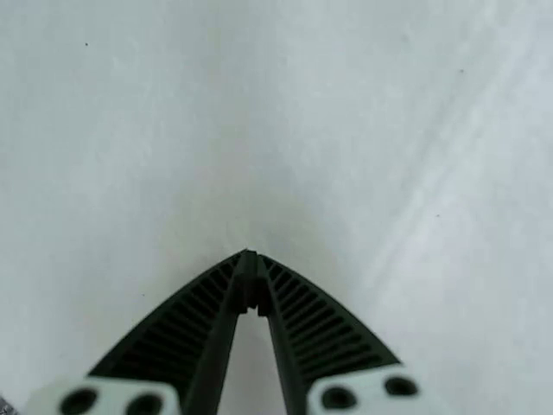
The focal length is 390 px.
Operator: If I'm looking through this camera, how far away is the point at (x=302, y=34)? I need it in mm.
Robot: 153
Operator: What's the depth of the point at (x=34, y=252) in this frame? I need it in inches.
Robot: 7.4
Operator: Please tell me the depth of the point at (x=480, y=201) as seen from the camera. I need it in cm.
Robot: 12.6
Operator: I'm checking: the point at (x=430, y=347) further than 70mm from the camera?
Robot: yes
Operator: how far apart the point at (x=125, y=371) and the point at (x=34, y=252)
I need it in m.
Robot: 0.136
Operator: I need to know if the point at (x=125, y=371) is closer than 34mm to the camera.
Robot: no
